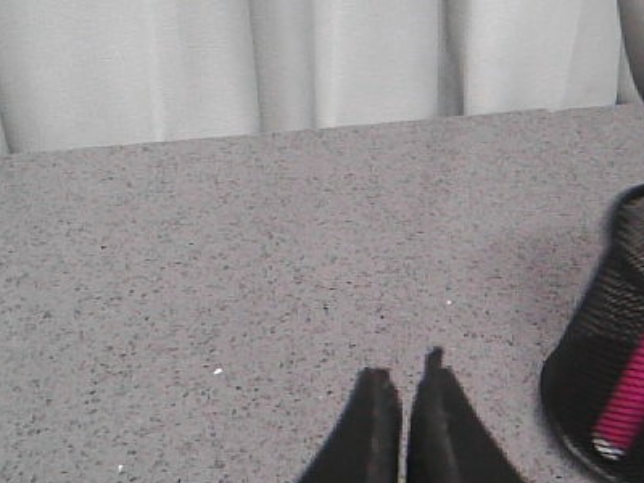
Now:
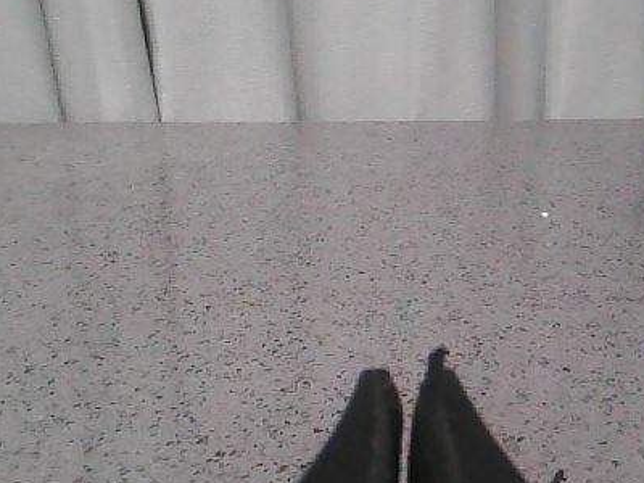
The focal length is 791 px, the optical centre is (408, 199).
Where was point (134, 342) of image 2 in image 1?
out of view
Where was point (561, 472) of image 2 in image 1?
out of view
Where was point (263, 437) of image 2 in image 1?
out of view
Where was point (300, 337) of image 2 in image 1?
out of view
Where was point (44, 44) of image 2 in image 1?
out of view
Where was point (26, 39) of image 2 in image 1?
out of view
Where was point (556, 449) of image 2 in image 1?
out of view
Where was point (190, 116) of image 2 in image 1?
out of view
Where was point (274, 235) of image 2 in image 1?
out of view
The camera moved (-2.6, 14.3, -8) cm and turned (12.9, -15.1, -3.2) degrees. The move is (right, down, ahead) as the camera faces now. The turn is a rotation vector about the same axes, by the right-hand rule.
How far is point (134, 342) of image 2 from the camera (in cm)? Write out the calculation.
Same point in image 1: out of view, so can't triangulate
Estimated depth ~ 31.9 cm
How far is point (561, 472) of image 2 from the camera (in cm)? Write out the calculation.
Same point in image 1: out of view, so can't triangulate
Estimated depth ~ 24.7 cm
